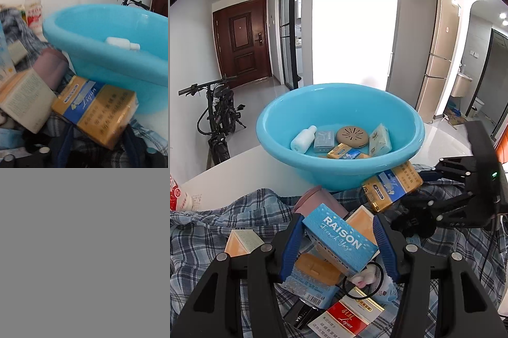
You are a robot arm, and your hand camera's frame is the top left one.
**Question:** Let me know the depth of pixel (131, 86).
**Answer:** 115 millimetres

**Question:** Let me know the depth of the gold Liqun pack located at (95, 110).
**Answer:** 111 millimetres

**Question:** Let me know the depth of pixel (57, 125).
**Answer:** 147 millimetres

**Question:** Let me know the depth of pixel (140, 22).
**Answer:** 273 millimetres

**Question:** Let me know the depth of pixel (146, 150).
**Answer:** 66 millimetres

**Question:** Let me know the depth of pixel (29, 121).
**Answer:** 131 millimetres

